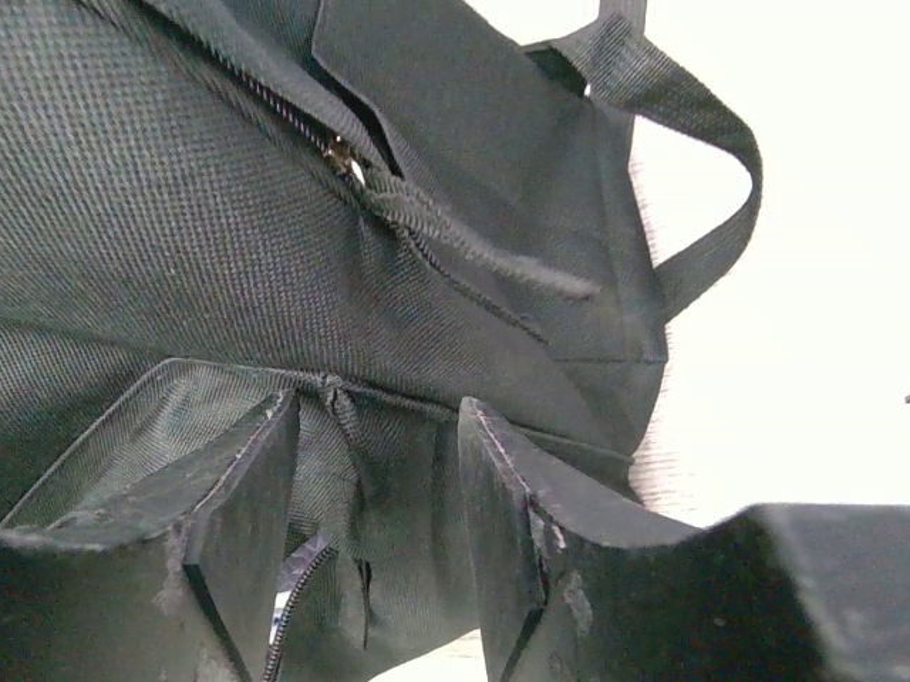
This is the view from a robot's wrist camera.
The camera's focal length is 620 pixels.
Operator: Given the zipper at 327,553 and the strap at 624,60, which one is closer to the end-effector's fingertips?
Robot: zipper
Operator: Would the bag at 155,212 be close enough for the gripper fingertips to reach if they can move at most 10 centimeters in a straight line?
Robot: Yes
